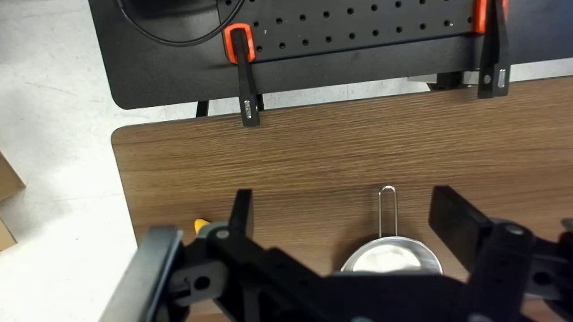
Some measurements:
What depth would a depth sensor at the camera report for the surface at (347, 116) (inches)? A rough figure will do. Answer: The depth is 15 inches.
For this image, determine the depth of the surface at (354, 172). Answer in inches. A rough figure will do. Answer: Close to 16 inches.
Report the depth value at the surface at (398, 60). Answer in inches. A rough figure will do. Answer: Looks like 14 inches.
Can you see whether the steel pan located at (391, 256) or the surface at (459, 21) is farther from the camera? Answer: The steel pan located at (391, 256) is the farther one.
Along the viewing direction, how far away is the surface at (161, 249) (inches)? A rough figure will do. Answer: Close to 4 inches.
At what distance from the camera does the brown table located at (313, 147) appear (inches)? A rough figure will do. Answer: The brown table located at (313, 147) sits about 16 inches away.
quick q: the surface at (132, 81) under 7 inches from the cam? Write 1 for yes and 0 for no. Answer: 0
